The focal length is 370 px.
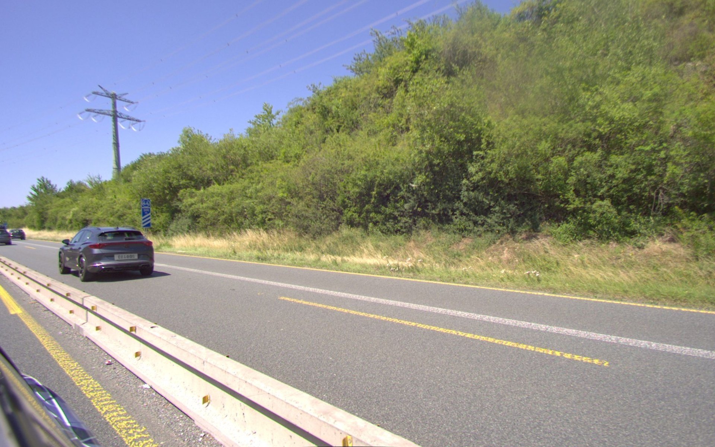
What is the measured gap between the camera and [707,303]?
21.4 feet

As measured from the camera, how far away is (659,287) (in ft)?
23.7

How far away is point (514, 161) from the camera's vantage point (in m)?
11.6

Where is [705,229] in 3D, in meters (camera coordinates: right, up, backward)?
(8.75, -0.17, -9.20)

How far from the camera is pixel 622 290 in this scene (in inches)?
292

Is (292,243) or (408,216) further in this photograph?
(292,243)

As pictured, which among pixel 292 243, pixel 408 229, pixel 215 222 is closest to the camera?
pixel 408 229

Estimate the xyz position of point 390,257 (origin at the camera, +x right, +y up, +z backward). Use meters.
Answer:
(1.43, -1.29, -13.78)

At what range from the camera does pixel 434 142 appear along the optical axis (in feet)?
43.0

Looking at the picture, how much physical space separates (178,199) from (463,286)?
85.1 ft

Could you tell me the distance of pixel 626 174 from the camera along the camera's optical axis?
9.47 m

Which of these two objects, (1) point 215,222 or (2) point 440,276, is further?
(1) point 215,222

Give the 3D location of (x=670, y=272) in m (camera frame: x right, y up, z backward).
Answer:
(6.93, -1.06, -8.09)

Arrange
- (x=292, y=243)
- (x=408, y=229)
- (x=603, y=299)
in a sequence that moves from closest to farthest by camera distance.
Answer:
(x=603, y=299) < (x=408, y=229) < (x=292, y=243)

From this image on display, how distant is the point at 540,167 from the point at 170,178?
26.2m

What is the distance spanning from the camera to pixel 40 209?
66.1 metres

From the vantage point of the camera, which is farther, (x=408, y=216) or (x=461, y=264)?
(x=408, y=216)

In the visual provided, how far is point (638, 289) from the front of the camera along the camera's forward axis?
7.37m

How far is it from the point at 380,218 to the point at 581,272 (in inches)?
306

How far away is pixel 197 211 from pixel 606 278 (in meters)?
24.1

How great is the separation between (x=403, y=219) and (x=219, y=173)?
54.9 feet

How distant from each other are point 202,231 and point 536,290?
878 inches

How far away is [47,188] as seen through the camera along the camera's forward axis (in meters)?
74.2
